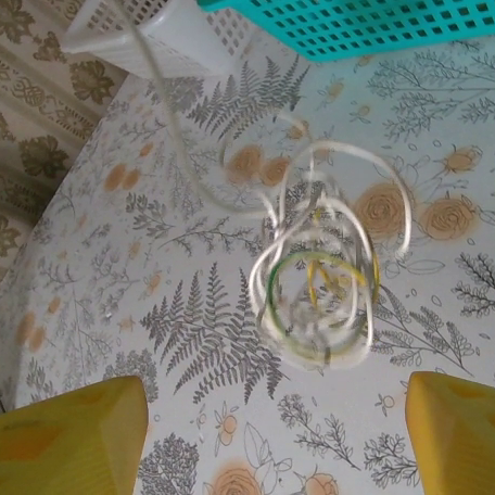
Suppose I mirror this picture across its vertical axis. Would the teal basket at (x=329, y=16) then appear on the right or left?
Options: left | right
left
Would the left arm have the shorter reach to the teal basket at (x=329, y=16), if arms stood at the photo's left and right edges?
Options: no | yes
no
